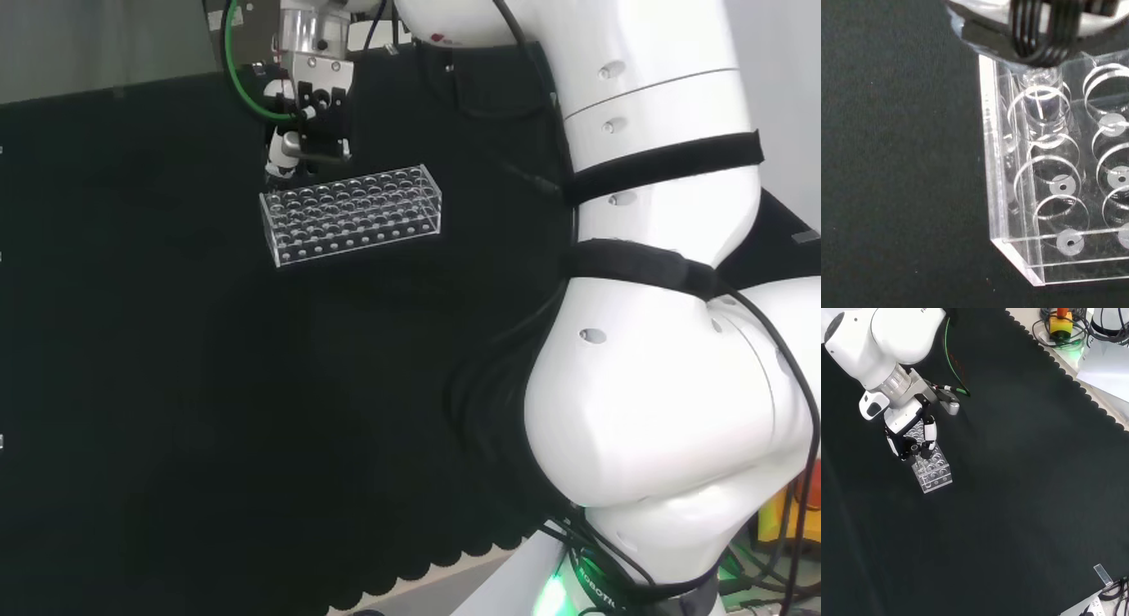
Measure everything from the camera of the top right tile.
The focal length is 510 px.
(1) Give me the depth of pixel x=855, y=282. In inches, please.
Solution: 9.0 inches
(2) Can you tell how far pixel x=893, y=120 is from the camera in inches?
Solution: 10.2 inches
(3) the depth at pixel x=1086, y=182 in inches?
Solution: 8.6 inches
